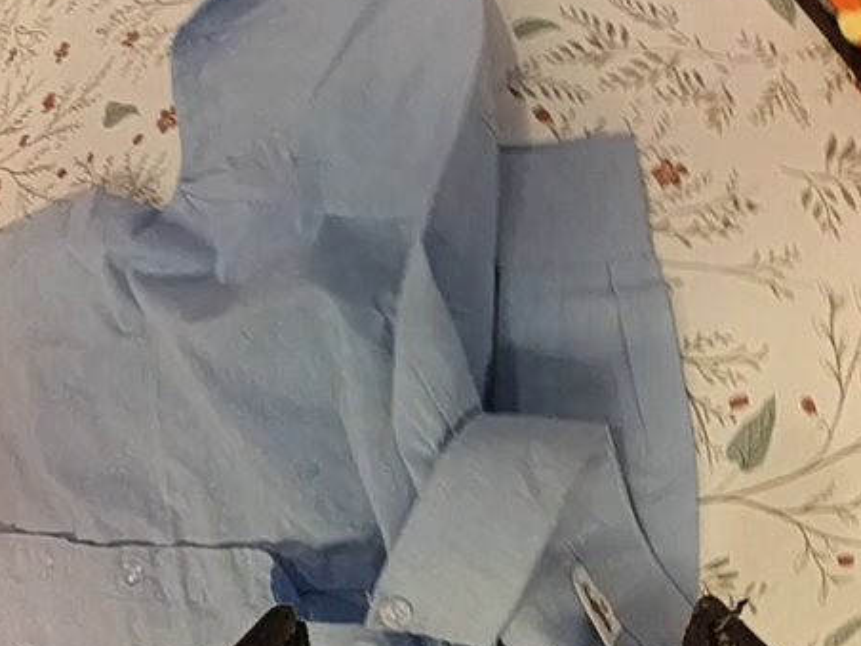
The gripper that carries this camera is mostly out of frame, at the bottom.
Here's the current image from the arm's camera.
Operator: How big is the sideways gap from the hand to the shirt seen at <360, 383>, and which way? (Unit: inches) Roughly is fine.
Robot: That's 2 inches left.
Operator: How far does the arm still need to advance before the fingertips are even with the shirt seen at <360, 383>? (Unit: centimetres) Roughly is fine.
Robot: Close to 17 centimetres.
